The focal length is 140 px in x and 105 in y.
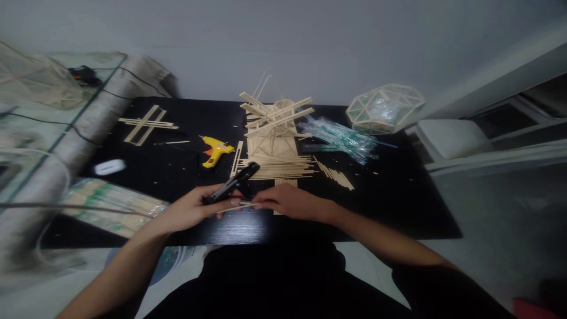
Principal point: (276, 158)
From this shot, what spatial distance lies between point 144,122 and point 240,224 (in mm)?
541

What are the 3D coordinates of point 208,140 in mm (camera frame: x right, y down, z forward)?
(-207, -72, 430)

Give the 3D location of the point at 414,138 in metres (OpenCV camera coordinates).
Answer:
(1.260, -0.242, 1.294)

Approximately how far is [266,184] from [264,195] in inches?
5.00

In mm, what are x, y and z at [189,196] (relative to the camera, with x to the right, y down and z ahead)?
(-145, 84, 233)

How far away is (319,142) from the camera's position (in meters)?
0.470

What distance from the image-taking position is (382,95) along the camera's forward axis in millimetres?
371

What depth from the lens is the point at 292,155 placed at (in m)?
0.430

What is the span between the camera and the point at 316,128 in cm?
47.0

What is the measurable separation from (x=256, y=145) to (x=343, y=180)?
29.6cm

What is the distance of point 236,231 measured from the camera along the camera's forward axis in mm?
502

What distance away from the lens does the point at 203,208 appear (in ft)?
0.725

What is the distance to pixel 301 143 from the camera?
46.1cm

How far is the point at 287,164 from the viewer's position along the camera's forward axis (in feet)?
1.345

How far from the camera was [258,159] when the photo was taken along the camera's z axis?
16.32 inches
